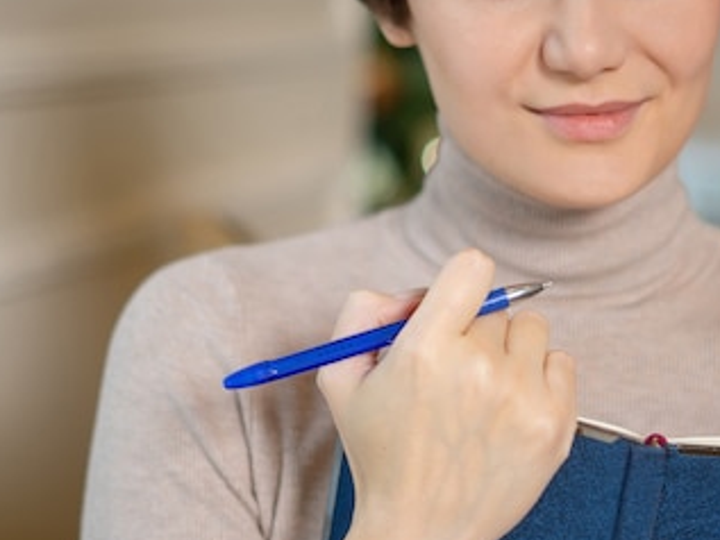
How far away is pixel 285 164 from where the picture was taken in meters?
2.06

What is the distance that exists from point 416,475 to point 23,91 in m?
0.69

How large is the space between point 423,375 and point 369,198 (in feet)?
8.34

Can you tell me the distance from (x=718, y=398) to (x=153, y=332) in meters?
0.37

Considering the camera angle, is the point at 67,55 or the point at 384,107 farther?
the point at 384,107

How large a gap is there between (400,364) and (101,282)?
85 cm

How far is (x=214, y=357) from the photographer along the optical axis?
42.5 inches

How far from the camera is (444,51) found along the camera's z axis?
3.35 feet

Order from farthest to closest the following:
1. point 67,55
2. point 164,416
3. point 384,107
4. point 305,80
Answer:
point 384,107
point 305,80
point 67,55
point 164,416

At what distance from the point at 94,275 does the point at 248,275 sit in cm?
50

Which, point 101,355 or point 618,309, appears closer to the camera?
point 618,309

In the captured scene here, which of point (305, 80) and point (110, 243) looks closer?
point (110, 243)

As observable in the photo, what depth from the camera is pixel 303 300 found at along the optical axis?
1121mm

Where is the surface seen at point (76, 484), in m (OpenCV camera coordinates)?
(-0.27, 0.20, 1.60)

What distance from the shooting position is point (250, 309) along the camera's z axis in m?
1.10

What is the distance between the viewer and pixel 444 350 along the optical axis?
0.80m

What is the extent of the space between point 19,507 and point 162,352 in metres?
0.47

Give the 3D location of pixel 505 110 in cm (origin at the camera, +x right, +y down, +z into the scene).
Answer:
(9, -10, 102)

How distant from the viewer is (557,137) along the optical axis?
1.01 metres

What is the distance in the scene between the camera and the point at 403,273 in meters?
1.16

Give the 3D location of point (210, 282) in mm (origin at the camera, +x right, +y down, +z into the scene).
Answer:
(-98, 8, 1109)

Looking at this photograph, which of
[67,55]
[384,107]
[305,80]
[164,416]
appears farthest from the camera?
[384,107]

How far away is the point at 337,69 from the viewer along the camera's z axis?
2219 mm
